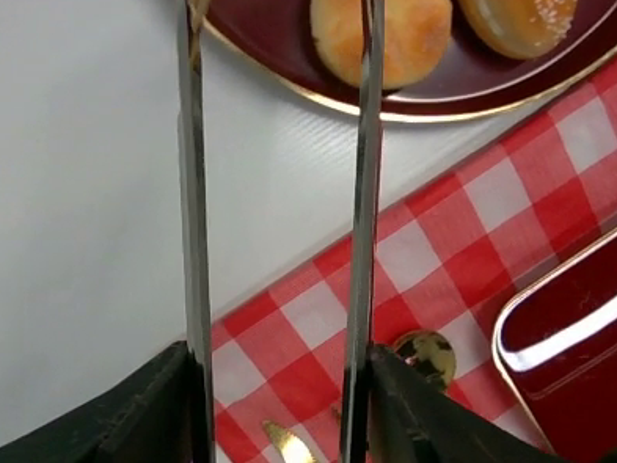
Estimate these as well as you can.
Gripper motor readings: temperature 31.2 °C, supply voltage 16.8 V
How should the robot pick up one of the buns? Gently, without squashing it.
Judge whether the bun at (407,19) lies more than 0.2 metres away from the camera. yes
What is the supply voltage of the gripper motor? The supply voltage is 16.8 V.
Estimate how far from the lens point (586,182) is. Answer in metres. 0.33
How far into the scene is point (553,449), counting from the camera? Answer in metres. 0.35
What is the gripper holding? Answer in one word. Nothing
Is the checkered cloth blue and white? No, it's red and white.
What's the depth to point (423,396)? Answer in metres. 0.10
